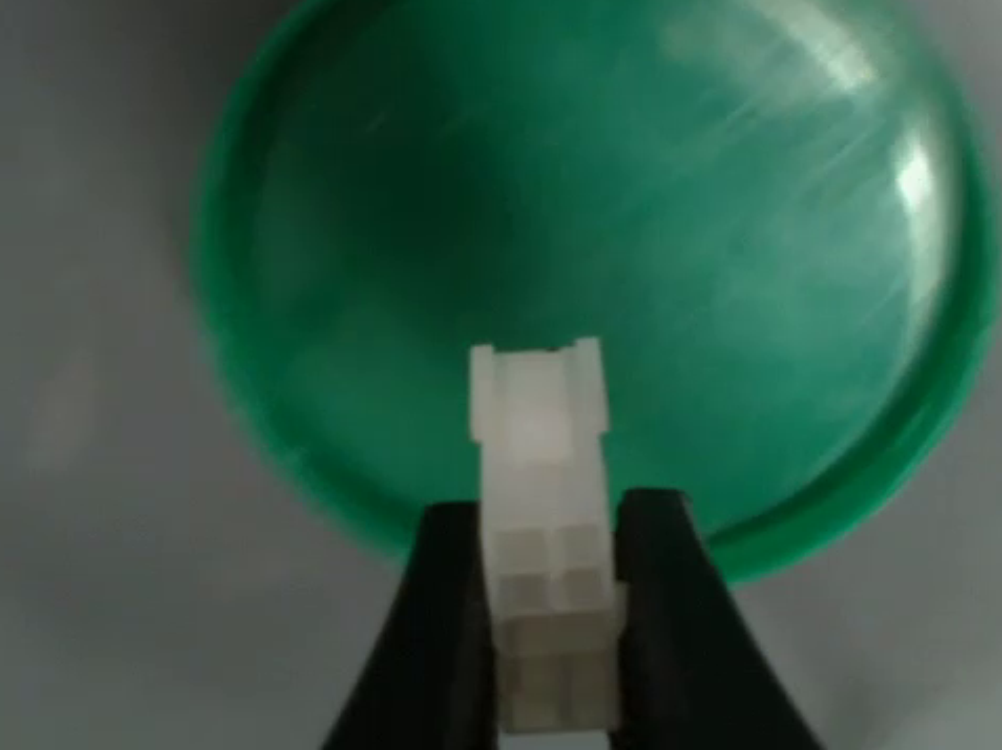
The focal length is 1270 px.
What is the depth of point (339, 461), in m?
0.153
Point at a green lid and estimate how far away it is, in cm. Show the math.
Pixel: (597, 204)
Edges: (204, 186), (1001, 261)
Span in the image = sqrt((1001 - 204)**2 + (261 - 186)**2) = 801 px
True span ~ 8.2 cm
Depth = focal length * true span / span in the image = 1270 * 8.2 / 801 = 13.0 cm
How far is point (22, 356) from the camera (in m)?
0.153
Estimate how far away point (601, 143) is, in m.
0.129
